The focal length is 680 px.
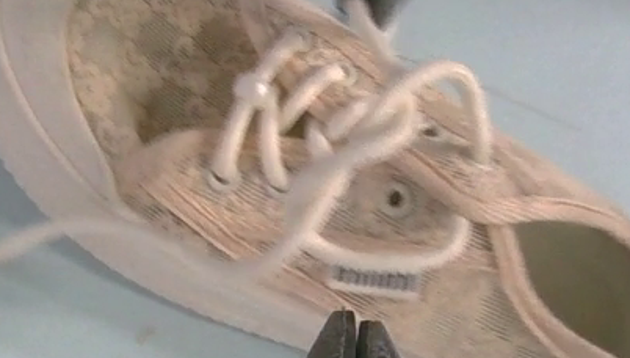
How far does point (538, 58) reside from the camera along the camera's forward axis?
0.281 meters

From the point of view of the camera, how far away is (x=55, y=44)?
0.607 ft

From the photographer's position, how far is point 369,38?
0.620ft

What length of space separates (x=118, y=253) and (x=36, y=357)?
0.046 m

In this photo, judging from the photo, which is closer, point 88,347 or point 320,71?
point 320,71

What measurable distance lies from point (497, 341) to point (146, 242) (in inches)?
3.95

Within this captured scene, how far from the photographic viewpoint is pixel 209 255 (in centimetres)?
18.5

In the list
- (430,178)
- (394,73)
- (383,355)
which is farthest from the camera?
(394,73)

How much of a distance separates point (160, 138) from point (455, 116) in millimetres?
79

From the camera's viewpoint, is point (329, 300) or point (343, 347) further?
point (329, 300)

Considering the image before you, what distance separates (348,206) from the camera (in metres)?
0.181

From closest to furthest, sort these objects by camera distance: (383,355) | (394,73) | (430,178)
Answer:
(383,355) < (430,178) < (394,73)

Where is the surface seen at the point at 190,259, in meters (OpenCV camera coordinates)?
(-0.034, 0.023, 0.187)

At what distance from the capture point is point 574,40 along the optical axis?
288 millimetres

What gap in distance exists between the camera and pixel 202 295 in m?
0.203

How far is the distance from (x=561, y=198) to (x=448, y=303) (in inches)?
1.70

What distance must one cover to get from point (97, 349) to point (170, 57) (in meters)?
0.093

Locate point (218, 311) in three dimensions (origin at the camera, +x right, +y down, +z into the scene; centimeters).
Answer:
(-3.0, 4.2, 21.1)

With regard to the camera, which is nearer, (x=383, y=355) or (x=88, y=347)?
(x=383, y=355)

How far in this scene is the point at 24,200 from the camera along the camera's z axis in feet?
0.721

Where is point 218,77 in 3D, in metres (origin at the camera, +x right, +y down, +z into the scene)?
(-0.028, -0.030, 0.209)

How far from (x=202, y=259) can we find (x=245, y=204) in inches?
0.75

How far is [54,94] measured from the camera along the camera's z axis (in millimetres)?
182
